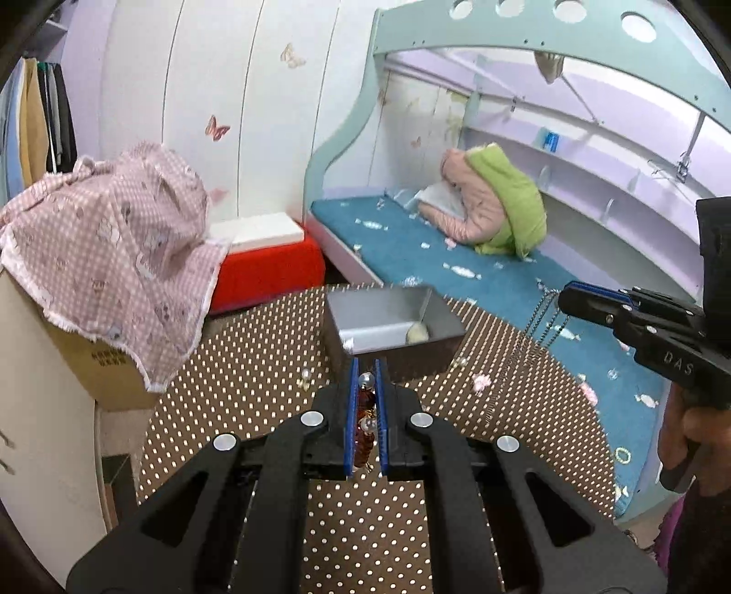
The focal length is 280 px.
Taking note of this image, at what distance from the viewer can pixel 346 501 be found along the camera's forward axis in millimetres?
193

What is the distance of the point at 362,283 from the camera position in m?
1.148

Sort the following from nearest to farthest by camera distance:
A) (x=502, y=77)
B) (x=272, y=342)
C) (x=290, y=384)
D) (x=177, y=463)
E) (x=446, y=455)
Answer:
(x=446, y=455) < (x=177, y=463) < (x=290, y=384) < (x=272, y=342) < (x=502, y=77)

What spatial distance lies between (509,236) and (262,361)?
1.338m

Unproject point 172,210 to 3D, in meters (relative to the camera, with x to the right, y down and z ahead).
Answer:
(-0.698, -0.302, 0.802)

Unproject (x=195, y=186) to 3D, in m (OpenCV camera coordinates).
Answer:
(-0.681, -0.429, 0.908)

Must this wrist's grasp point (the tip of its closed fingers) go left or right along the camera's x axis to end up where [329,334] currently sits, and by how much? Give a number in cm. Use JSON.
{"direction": "left", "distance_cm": 3.9}

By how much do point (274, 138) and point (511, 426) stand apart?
147.7 cm

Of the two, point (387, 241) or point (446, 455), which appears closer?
point (446, 455)

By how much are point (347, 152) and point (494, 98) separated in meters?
1.178

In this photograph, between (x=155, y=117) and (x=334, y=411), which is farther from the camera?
(x=155, y=117)

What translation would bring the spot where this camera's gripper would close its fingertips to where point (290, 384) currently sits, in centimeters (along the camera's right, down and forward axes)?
(-8.2, 6.3, 15.7)

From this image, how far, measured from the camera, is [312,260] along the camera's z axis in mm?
1358

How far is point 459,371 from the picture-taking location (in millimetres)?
335

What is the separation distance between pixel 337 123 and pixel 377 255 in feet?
2.719

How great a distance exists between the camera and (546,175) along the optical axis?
1303mm

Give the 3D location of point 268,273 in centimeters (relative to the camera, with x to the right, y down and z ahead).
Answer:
(-45.7, -9.8, 125.7)

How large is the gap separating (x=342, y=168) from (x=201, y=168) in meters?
0.793

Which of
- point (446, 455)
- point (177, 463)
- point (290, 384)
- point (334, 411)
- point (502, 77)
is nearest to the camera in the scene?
point (446, 455)

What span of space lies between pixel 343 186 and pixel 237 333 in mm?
1427

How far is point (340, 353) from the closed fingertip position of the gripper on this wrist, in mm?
138

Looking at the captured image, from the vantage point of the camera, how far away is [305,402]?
27.2 centimetres

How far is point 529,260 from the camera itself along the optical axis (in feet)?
4.554

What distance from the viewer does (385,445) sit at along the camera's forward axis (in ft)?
0.236

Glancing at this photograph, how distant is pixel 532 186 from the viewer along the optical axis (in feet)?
4.064

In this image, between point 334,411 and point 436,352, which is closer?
point 334,411

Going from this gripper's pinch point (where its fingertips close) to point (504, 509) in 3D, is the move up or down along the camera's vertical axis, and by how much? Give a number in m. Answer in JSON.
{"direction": "down", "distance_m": 0.017}
